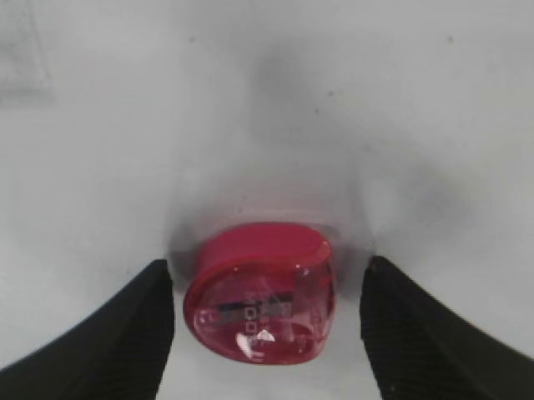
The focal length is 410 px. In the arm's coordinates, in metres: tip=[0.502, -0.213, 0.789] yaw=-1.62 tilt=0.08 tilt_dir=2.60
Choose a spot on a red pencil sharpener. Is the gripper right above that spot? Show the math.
Red pencil sharpener: pixel (260, 300)
Going straight down, the gripper lands at: (264, 270)
Offset right in the image ≈ -0.001 m
Offset up in the image ≈ 0.002 m
Image right, in the arm's axes = (cos(yaw), sin(yaw)) = (cos(-1.62), sin(-1.62)) = (-0.049, -0.999)
Image up, in the arm's axes = (-sin(yaw), cos(yaw)) = (0.999, -0.049)
Move = offset right × image right + offset up × image up = -0.001 × (-0.049, -0.999) + 0.002 × (0.999, -0.049) = (0.002, 0.001) m
Target = tip + move = (0.502, -0.213) + (0.002, 0.001) = (0.504, -0.212) m
Length of the move = √(0.002² + 0.001²) = 0.002 m
Lined up (within 0.02 m)? 0.002 < 0.02, so yes
